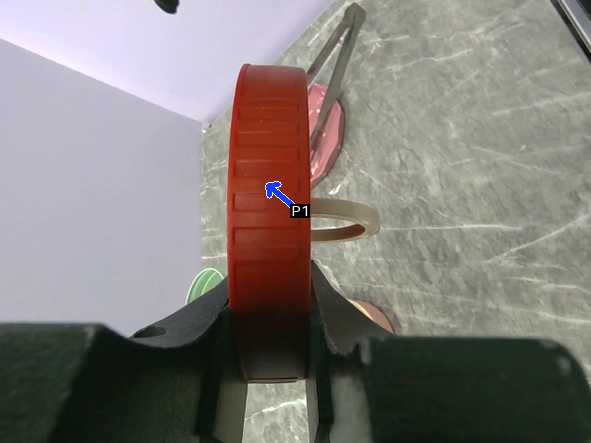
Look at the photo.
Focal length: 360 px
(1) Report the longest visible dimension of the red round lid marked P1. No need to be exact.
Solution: I'd say 4 in.
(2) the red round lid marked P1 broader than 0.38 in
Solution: Yep.
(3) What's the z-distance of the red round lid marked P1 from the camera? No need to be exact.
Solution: 4 in, roughly.
